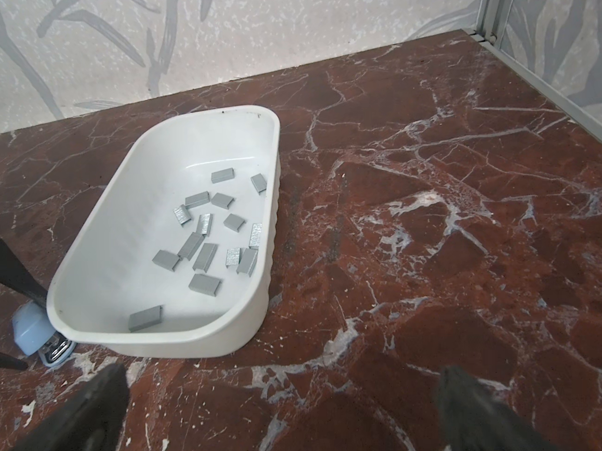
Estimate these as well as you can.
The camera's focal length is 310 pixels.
How far must I translate sideways so my jaws align with the white tub at (108, 281)? Give it in inches.
=> Left: 5.7 inches
Along the gripper's forward direction, how far do the fingertips have left to the white tub at (108, 281)? Give it in inches.
=> ~6.1 inches
